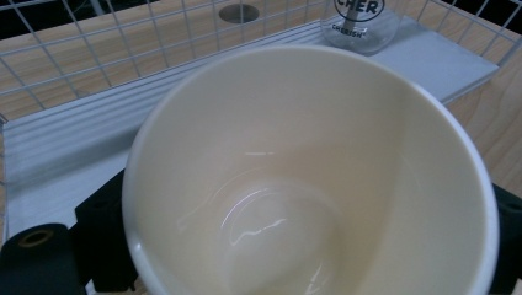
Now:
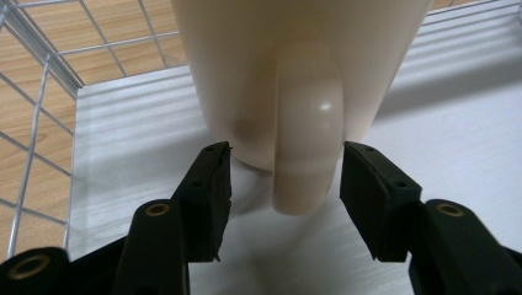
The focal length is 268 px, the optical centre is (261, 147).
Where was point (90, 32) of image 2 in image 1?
[8, 84]
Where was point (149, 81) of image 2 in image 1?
[65, 109]
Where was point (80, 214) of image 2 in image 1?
[16, 207]
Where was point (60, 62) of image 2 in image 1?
out of view
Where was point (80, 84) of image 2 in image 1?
[4, 121]
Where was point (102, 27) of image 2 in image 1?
[19, 78]
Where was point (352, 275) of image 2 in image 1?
hidden
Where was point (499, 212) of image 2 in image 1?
hidden
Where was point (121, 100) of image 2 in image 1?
[42, 125]
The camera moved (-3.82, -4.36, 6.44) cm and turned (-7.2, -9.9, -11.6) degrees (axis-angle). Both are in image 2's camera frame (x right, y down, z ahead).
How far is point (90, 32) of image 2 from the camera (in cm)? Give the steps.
Same point in image 1: (8, 84)
Lens distortion: small
With the camera's turn undone = (8, 84) rotated by (7.2, 9.9, 11.6) degrees = (93, 16)
Shift in y = 16 - 32 = -16 px
Pixels from centre = 16 - 147 = -131 px
Depth = (focal length · move down - pixels from centre · move ahead) / shift = (268 · (-4.36) - (-131) · 6.44) / (-16) = (-1168.48 - (-843.64)) / (-16) = -324.84 / (-16) = 20.3 cm
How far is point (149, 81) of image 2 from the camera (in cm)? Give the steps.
Same point in image 1: (65, 109)
Lens distortion: small
With the camera's turn undone = (65, 109) rotated by (7.2, 9.9, 11.6) degrees = (137, 48)
Shift in y = 48 - 81 = -33 px
Pixels from centre = 48 - 147 = -99 px
Depth = (focal length · move down - pixels from centre · move ahead) / shift = (268 · (-4.36) - (-99) · 6.44) / (-33) = (-1168.48 - (-637.56)) / (-33) = -530.92 / (-33) = 16.1 cm
